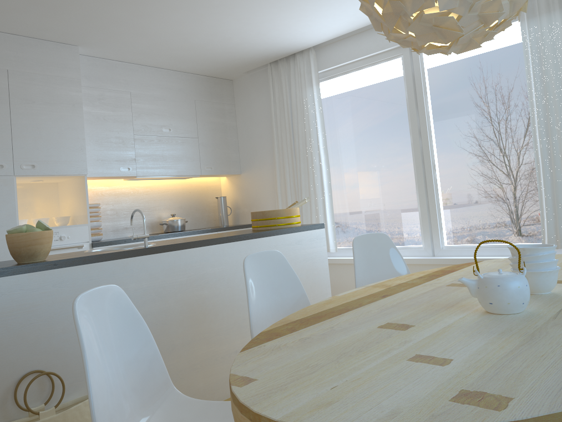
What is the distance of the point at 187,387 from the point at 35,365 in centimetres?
86

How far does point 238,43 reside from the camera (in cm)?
460

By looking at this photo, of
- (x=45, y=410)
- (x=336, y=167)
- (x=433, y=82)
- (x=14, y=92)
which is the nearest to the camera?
(x=45, y=410)

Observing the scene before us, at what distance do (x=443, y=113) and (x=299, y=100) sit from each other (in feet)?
5.02

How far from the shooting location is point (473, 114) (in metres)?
4.05

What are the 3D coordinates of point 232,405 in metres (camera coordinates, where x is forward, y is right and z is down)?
(1.07, -0.10, 0.41)

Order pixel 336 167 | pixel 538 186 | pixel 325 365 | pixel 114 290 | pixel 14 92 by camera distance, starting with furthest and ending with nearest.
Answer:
pixel 336 167
pixel 14 92
pixel 538 186
pixel 114 290
pixel 325 365

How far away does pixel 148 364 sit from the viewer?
1.66m

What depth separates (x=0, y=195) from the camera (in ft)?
12.4

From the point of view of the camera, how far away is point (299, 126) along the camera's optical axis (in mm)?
5105

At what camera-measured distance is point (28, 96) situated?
156 inches

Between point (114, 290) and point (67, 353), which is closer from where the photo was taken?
point (114, 290)

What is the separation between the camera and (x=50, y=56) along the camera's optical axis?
4106 mm

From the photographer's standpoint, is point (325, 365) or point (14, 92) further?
point (14, 92)

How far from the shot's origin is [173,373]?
2733mm

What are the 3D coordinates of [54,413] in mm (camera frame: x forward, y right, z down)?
(2131, -957, 851)

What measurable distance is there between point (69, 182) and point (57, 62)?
3.54ft

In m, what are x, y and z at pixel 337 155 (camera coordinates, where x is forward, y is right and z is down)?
(5.03, 0.58, -0.57)

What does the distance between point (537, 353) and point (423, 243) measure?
343cm

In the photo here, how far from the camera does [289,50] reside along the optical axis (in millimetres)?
4974

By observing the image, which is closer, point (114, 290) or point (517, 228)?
point (114, 290)

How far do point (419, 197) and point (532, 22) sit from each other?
5.43 ft

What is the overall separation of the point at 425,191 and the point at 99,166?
3.01m
